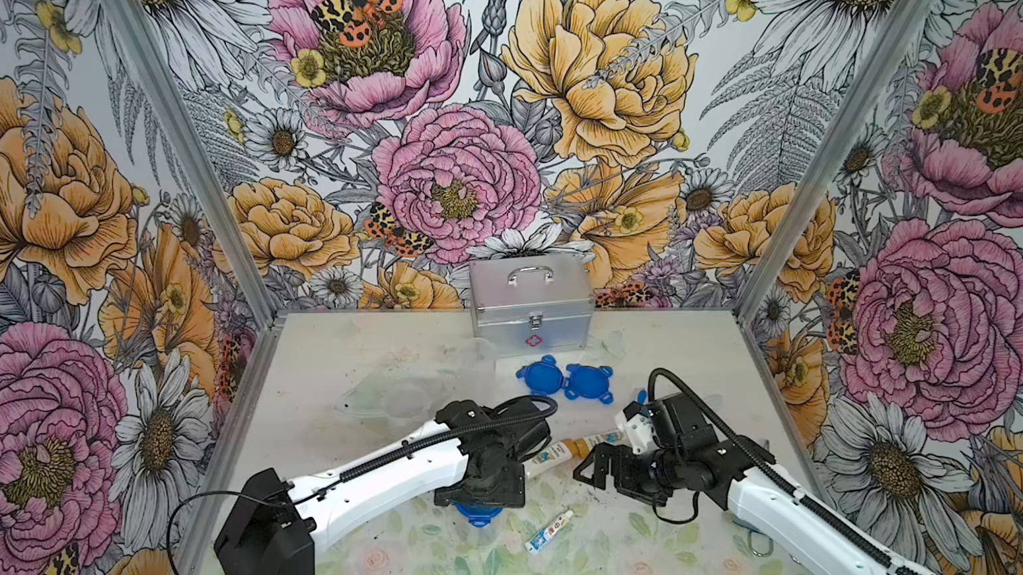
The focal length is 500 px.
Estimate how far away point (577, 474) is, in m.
0.79
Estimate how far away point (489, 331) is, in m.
1.07
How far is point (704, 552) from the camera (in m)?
0.87
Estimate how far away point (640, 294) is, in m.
1.25
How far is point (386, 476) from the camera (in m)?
0.50
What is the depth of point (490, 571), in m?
0.85
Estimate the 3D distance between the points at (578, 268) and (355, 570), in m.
0.75
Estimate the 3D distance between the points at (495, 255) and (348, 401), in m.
0.46
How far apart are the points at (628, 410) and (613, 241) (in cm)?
47.1
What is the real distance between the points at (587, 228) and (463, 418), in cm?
67.4
